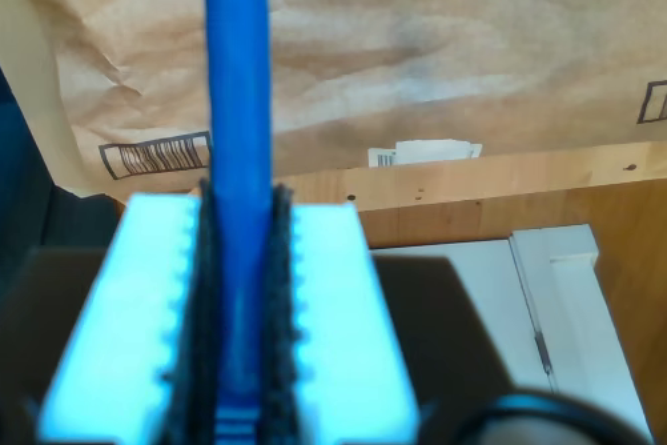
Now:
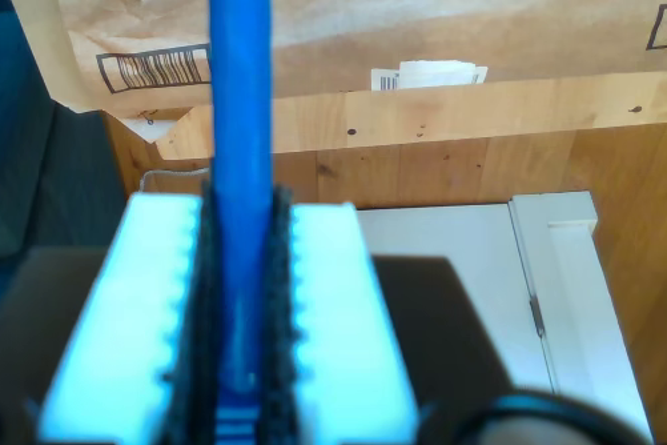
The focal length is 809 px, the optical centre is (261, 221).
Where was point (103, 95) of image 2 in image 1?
[105, 181]
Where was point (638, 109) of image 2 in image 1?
[633, 167]
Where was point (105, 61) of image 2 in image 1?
[108, 151]
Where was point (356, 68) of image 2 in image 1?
[353, 149]
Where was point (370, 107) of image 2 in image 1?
[369, 175]
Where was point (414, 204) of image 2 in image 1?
[415, 243]
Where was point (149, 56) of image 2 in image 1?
[151, 145]
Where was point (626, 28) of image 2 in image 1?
[616, 105]
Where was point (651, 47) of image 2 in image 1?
[642, 121]
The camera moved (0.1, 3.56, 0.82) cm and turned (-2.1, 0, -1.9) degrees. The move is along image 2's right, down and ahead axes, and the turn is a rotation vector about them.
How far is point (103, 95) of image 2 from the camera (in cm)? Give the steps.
Match in image 1: (105, 181)
Lens distortion: small
Corrected for the turn = (105, 181) rotated by (2.1, 0, 1.9) degrees = (107, 146)
Disparity in y = 146 - 95 = 51 px
Pixels from centre = 146 - 221 = -75 px
Depth = (focal length * move down - pixels from centre * move ahead) / disparity = (809 * 3.56 - (-75) * 0.82) / 51 = (2880.04 - (-61.5)) / 51 = 2941.54 / 51 = 57.7 cm
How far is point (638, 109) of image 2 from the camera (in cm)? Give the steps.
Match in image 1: (633, 167)
Lens distortion: small
Corrected for the turn = (633, 167) rotated by (2.1, 0, 1.9) degrees = (636, 150)
Disparity in y = 150 - 109 = 41 px
Pixels from centre = 150 - 221 = -71 px
Depth = (focal length * move down - pixels from centre * move ahead) / disparity = (809 * 3.56 - (-71) * 0.82) / 41 = (2880.04 - (-58.22)) / 41 = 2938.26 / 41 = 71.7 cm
